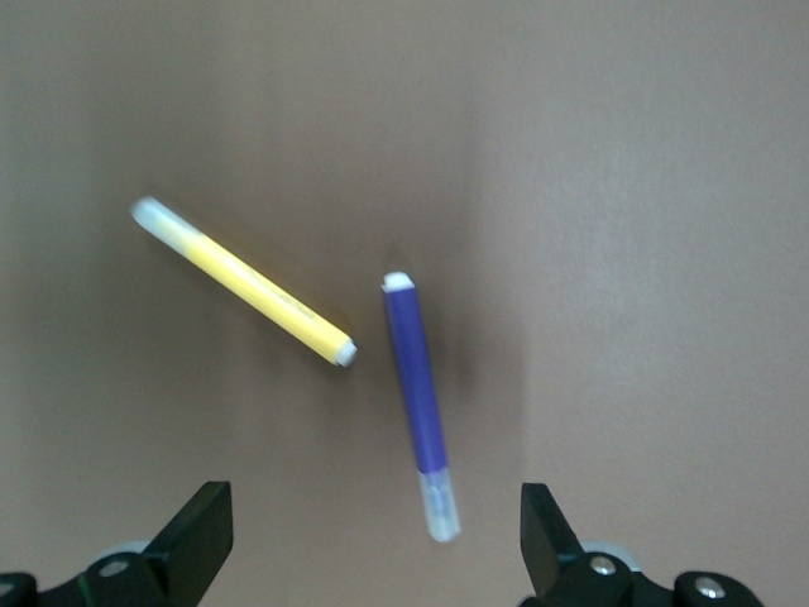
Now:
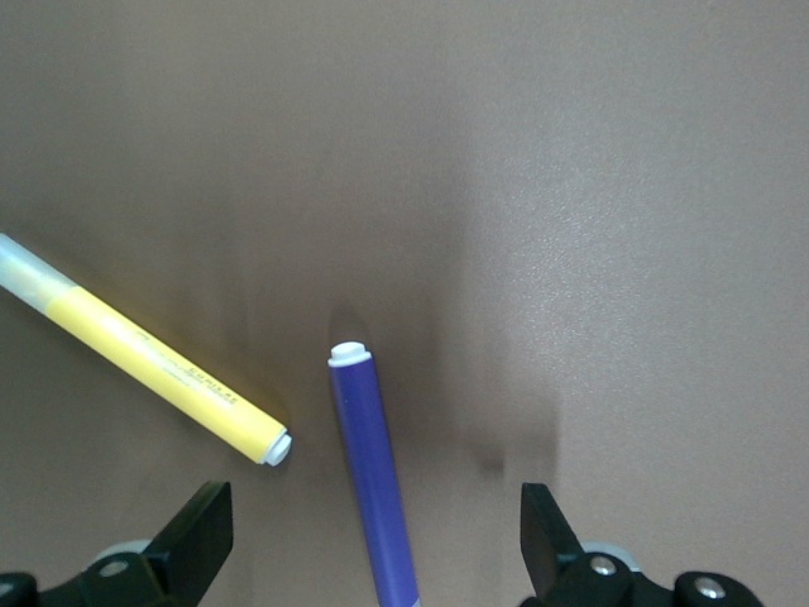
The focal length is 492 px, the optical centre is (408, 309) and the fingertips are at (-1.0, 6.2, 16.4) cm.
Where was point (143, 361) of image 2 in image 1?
[252, 289]
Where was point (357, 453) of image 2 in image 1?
[403, 356]
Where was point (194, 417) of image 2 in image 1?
[287, 330]
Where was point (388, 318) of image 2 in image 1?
[425, 254]
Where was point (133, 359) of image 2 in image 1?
[245, 289]
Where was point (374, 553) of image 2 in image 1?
[416, 434]
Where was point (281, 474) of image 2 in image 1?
[348, 375]
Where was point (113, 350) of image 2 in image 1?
[231, 282]
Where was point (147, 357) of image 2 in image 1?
[254, 287]
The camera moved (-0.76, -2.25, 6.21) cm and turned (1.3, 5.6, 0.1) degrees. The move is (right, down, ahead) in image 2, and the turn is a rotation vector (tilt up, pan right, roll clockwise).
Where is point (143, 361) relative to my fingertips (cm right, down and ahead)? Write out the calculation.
Match in image 1: (252, 289)
Lens distortion: small
Corrected for the turn = (252, 289) rotated by (-1.3, -5.6, -0.1) degrees = (197, 300)
Parallax in y = 300 - 361 = -61 px
Pixels from centre = 300 - 309 = -9 px
Depth = (focal length · move down - pixels from centre · move ahead) / parallax = (492 · (-2.25) - (-9) · 6.21) / (-61) = (-1107 - (-55.89)) / (-61) = -1051.11 / (-61) = 17.2 cm
Right of the camera = (x - centre x) · depth / focal length = (143 - 408) · 17.2 / 492 = -9.3 cm
Down from the camera = (y - centre y) · depth / focal length = (361 - 309) · 17.2 / 492 = 1.8 cm
From the fingertips = (right, down, depth) - fingertips = (-9.3, 1.8, 17.2) - (-1.0, 6.2, 16.4) = (-8.3, -4.4, 0.8) cm
Between the fingers? no
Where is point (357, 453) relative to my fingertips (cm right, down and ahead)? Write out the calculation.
Match in image 1: (403, 356)
Lens distortion: small
Corrected for the turn = (403, 356) rotated by (-1.3, -5.6, -0.1) degrees = (355, 368)
Parallax in y = 368 - 453 = -85 px
Pixels from centre = 368 - 309 = 59 px
Depth = (focal length · move down - pixels from centre · move ahead) / parallax = (492 · (-2.25) - 59 · 6.21) / (-85) = (-1107 - 366.39) / (-85) = -1473.39 / (-85) = 17.3 cm
Right of the camera = (x - centre x) · depth / focal length = (357 - 408) · 17.3 / 492 = -1.8 cm
Down from the camera = (y - centre y) · depth / focal length = (453 - 309) · 17.3 / 492 = 5.1 cm
From the fingertips = (right, down, depth) - fingertips = (-1.8, 5.1, 17.3) - (-1.0, 6.2, 16.4) = (-0.8, -1.1, 0.9) cm
Between the fingers? maybe
